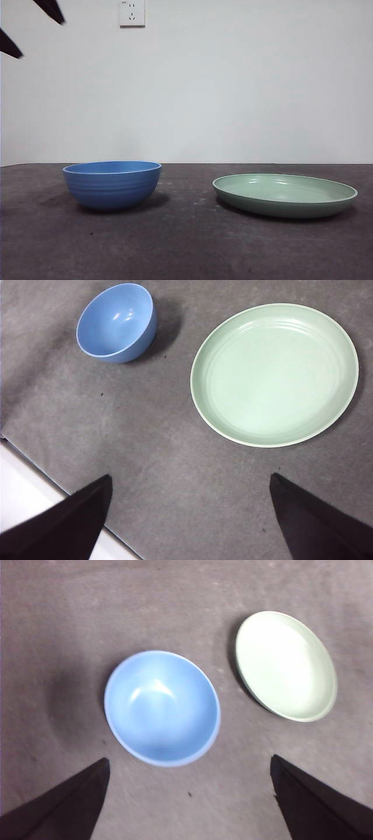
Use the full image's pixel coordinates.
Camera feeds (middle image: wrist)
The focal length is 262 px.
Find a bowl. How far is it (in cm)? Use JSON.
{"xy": [117, 322], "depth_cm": 46.2}
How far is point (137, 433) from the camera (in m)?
0.388
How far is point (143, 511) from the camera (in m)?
0.344
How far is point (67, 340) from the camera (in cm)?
51.0
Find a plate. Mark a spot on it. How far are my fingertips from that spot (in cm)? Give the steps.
Where the fingertips would meet: pixel (193, 482), depth ≈ 12.3 cm
Plate: pixel (274, 374), depth ≈ 34.8 cm
Forward = object depth − fingertip depth = 34.8 − 12.3 = 22.5 cm
Right of the fingertips ≈ 10.9 cm
Down from the fingertips ≈ -8.9 cm
Distance = √(forward² + right² + down²) = √(22.5² + 10.9² + (-8.9)²) = 26.5 cm
